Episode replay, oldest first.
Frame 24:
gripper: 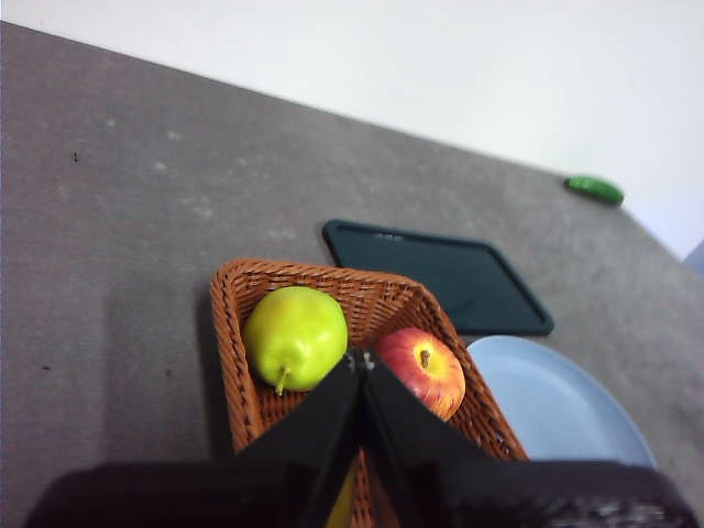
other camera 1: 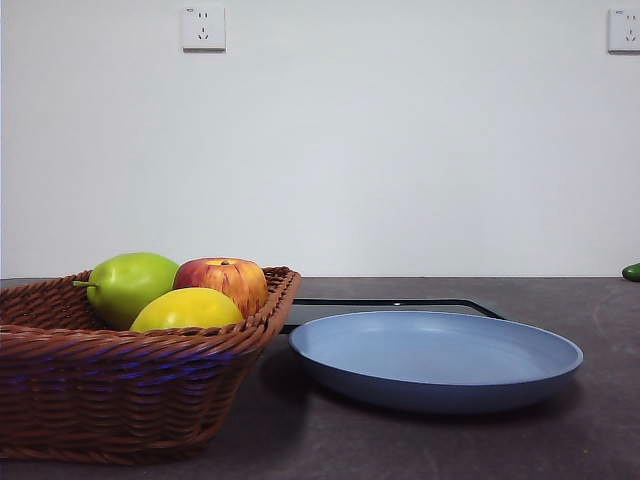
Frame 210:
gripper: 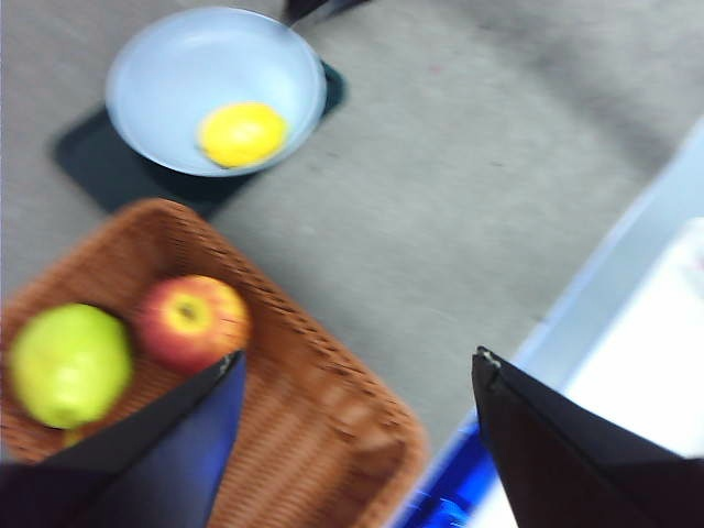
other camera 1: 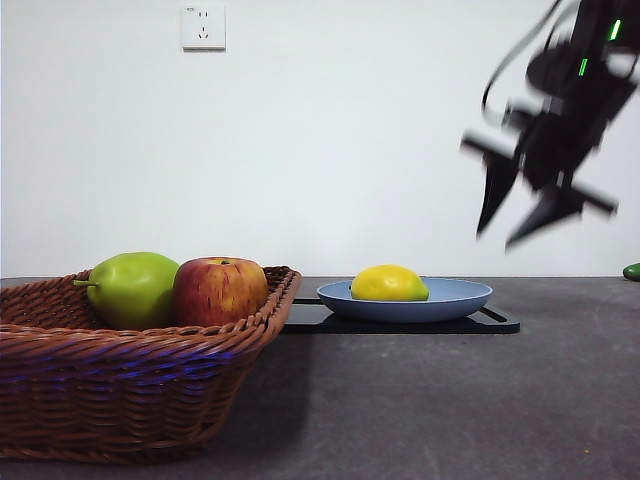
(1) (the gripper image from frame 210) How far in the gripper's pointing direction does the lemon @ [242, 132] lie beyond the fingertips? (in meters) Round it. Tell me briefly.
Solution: 0.34 m.
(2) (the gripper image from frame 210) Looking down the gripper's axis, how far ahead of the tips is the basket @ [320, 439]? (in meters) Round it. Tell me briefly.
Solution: Looks like 0.20 m.
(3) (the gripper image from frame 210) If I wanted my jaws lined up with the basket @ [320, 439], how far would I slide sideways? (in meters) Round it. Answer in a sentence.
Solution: It's 0.03 m to the left.
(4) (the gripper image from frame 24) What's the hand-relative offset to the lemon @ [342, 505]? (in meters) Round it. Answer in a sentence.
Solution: Shift 0.00 m to the left, 0.01 m down and 0.04 m back.
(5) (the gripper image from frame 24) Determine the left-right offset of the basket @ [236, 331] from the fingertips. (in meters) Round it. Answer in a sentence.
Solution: It's 0.08 m to the left.
